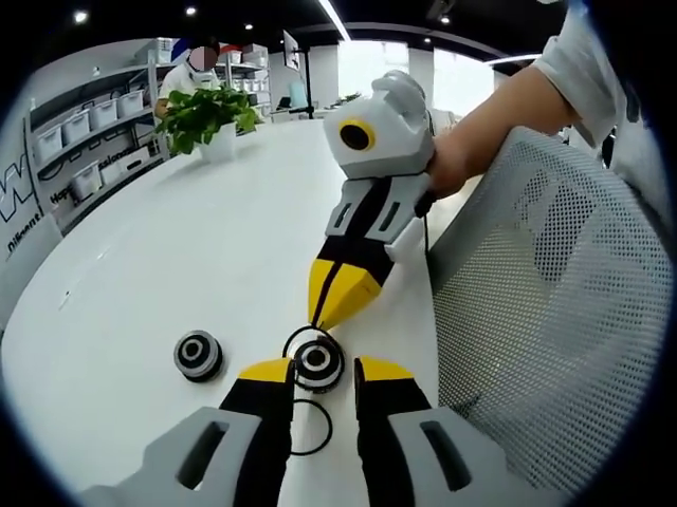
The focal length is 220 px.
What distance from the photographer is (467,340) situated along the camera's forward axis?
17.3 centimetres

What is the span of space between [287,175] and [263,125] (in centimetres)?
143.6

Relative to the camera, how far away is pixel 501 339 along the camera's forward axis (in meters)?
0.138

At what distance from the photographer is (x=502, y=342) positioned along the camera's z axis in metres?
0.135

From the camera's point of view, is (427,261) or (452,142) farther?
(427,261)

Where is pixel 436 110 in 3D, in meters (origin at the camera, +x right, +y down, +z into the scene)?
(2.333, -3.387, 3.949)

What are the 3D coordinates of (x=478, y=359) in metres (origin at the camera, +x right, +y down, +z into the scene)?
(0.124, 0.089, 0.150)

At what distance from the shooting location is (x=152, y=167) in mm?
1770

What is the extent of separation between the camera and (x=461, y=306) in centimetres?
19.8

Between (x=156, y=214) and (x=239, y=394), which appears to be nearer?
(x=239, y=394)

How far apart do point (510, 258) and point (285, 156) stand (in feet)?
2.019

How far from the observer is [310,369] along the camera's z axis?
0.136 meters

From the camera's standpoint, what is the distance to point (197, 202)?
39.3 cm

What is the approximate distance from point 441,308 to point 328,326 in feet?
0.484

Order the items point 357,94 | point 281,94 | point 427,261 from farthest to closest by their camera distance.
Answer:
point 281,94 → point 357,94 → point 427,261

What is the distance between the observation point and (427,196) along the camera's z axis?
0.494ft

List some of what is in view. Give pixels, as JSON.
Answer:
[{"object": "loose rubber ring", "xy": [327, 424]}]

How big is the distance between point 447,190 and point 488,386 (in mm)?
183
